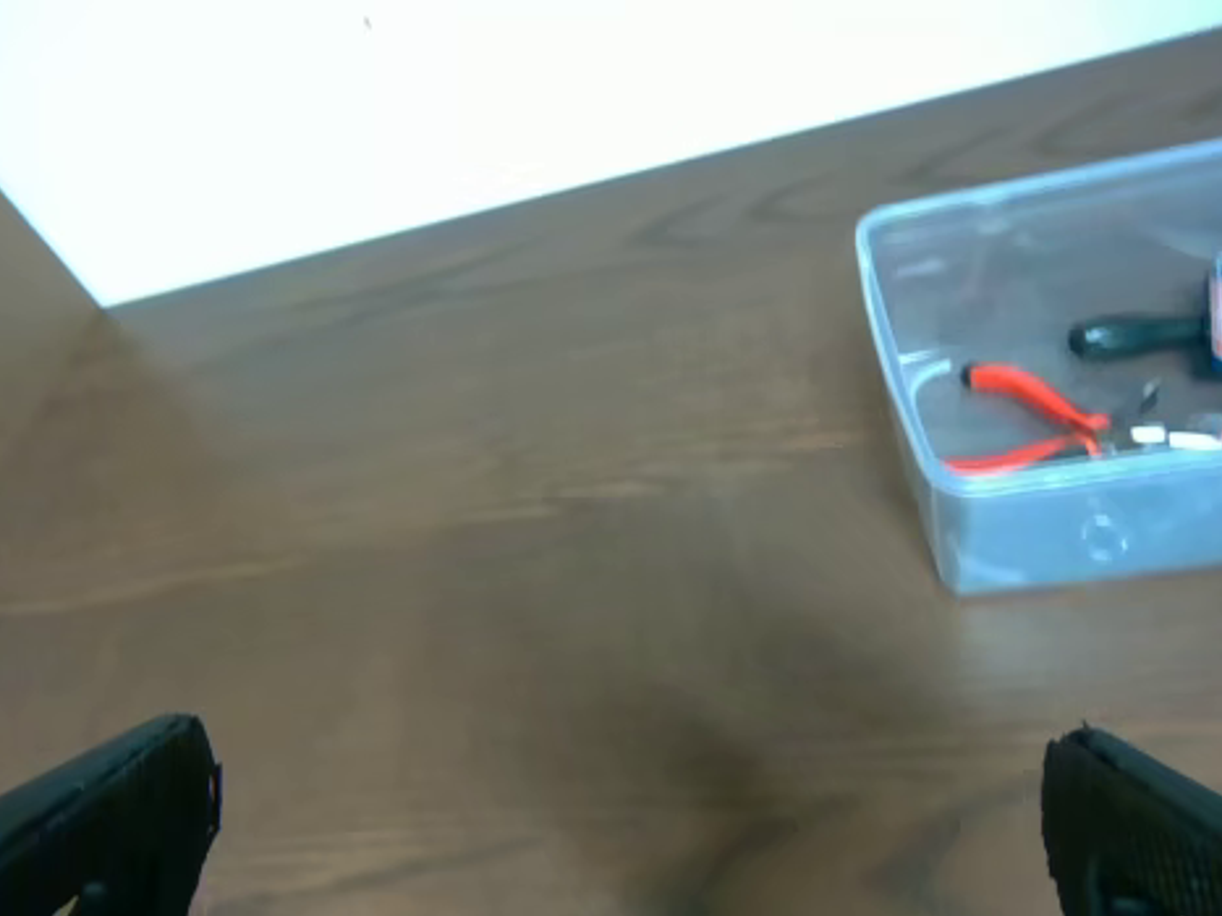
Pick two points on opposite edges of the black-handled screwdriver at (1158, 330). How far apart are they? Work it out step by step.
Physical span: about 7.0 cm
Opposite edges: (1068, 343), (1208, 323)
Span in the image = sqrt((1208 - 1068)^2 + (343 - 323)^2) = 141 px
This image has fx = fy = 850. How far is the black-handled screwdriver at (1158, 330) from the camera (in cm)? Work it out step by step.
Distance from the camera = focal length * physical span / span in the image = 850 * 7.0 / 141 = 42.2 cm
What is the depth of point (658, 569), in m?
0.44
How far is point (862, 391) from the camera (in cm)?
49.1
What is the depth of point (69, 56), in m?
0.62
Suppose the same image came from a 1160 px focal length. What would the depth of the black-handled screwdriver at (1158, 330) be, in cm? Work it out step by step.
Distance from the camera = focal length * physical span / span in the image = 1160 * 7.0 / 141 = 57.6 cm
